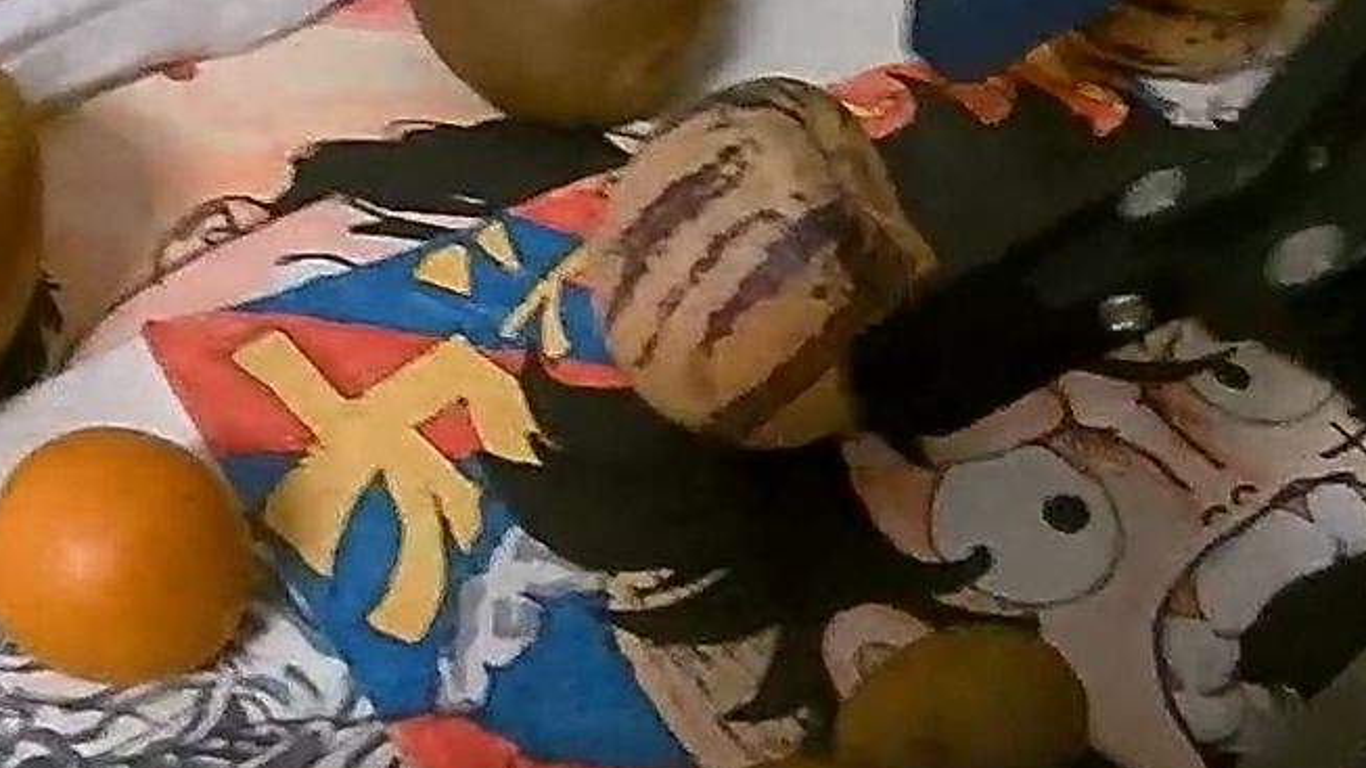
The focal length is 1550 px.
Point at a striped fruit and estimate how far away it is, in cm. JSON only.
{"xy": [747, 247], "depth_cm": 20.1}
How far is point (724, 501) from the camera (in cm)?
22.4
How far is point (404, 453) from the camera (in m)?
0.229
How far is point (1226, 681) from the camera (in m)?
0.201
